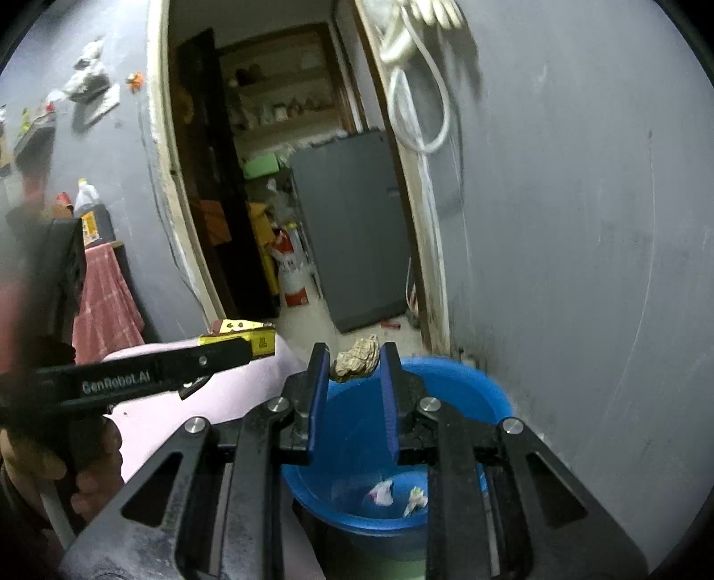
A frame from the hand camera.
> does the spot at pixel (222,306) exceed 150cm in distance from the camera
[A] Yes
[B] No
[B] No
> is the spot at pixel (155,273) further away than 30cm from cam
[A] No
[B] Yes
[B] Yes
> Tell me how far into the scene the spot at pixel (169,177) sits, measured from the camera.
[A] 118cm
[B] 63cm
[C] 223cm
[D] 33cm
[B] 63cm
> How far away does the spot at pixel (496,179) sit from the point where this was shot?
[A] 55cm
[B] 27cm
[C] 113cm
[A] 55cm
> Let me know the depth of the spot at pixel (515,83).
[A] 35cm
[B] 64cm
[A] 35cm
> If I'm looking through this camera, how far away is the spot at pixel (367,86)?
[A] 671cm
[B] 225cm
[C] 131cm
[D] 389cm
[C] 131cm
